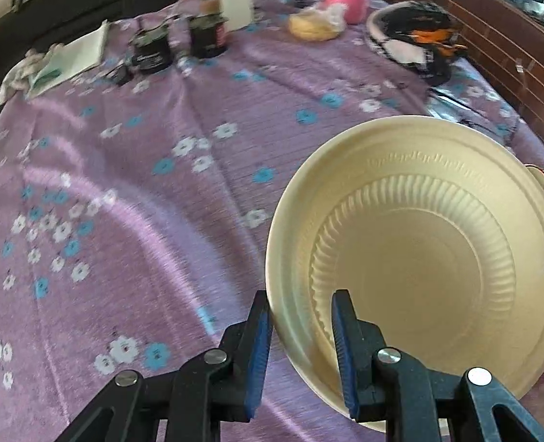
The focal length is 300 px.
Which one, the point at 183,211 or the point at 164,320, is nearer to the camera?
the point at 164,320

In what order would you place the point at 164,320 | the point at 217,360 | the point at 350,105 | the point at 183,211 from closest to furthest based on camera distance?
the point at 217,360 → the point at 164,320 → the point at 183,211 → the point at 350,105

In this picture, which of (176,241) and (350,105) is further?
(350,105)

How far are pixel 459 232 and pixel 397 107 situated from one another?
24.7 cm

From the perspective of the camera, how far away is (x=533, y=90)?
60.3 centimetres

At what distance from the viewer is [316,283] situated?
0.437 feet

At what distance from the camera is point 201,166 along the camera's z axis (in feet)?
0.945

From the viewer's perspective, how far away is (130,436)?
0.050m

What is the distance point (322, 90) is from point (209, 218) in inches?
8.41

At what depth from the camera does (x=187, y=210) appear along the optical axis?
265 mm

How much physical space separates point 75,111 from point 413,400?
49.3 cm

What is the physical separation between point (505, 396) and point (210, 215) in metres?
0.246

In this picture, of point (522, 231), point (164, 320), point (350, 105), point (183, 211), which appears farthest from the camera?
point (350, 105)

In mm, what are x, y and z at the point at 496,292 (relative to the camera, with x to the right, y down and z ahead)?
(117, 39, 122)

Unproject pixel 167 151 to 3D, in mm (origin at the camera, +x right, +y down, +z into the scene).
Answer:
(-113, -74, 302)

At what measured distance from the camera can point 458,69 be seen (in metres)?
0.369

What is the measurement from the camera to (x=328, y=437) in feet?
0.538

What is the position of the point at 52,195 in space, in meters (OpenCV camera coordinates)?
(-0.262, -0.029, 0.283)

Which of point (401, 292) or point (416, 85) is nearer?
point (401, 292)

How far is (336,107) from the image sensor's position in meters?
0.328

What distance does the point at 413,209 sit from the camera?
14.8 cm

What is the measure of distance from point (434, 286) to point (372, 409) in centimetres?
9.9

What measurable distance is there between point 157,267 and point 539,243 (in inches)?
10.56
